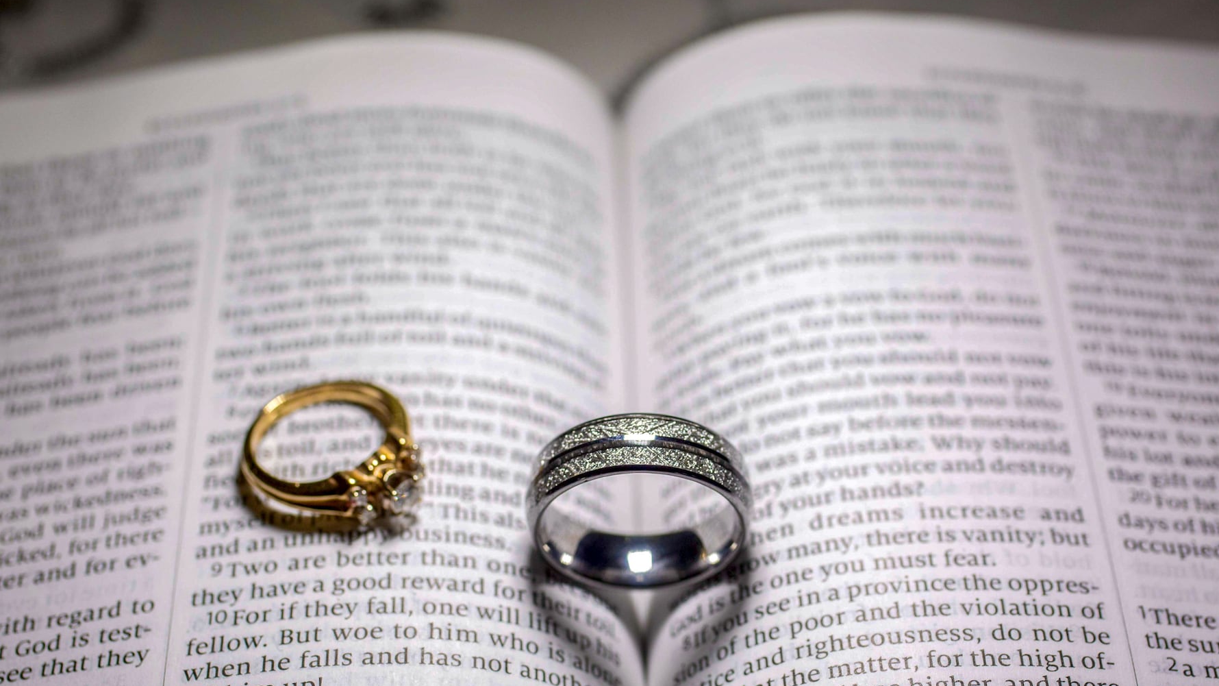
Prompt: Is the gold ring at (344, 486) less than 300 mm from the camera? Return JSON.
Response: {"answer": true}

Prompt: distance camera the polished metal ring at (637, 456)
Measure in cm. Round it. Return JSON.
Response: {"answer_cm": 15}

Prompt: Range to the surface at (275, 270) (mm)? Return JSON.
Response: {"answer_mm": 170}

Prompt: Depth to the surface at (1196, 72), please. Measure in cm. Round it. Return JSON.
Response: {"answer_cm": 19}

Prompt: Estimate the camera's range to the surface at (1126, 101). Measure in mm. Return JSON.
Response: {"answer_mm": 188}

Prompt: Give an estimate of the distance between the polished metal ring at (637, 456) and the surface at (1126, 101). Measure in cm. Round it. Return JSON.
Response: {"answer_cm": 9}

